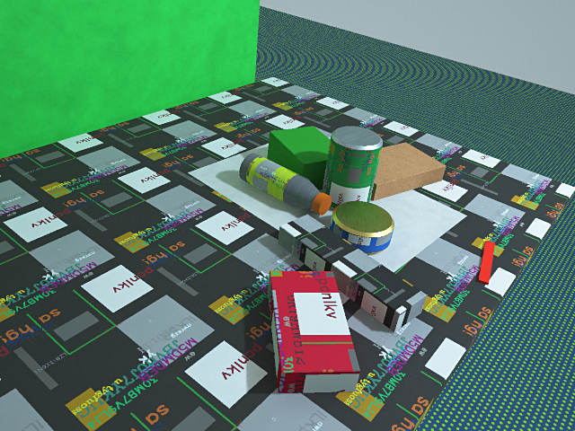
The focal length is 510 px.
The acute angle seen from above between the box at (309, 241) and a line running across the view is 48 degrees.
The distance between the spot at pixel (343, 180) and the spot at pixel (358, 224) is 8.2 cm.
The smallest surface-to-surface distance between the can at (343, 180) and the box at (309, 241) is 7.3 cm.
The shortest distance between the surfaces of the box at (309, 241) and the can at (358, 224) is 1.2 cm.
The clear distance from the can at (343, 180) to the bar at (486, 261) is 17.3 cm.
